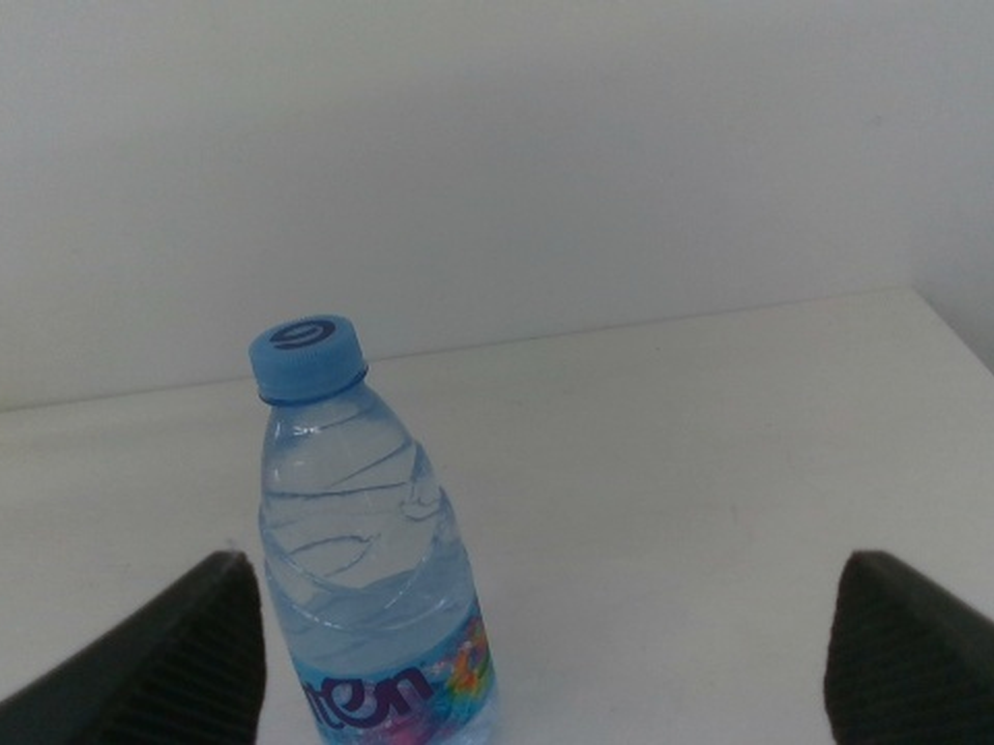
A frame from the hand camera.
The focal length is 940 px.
lateral gap to the bottle at 369,580:
Left 4.5 centimetres
TCP to the bottle at 369,580 along tool axis:
14.1 centimetres
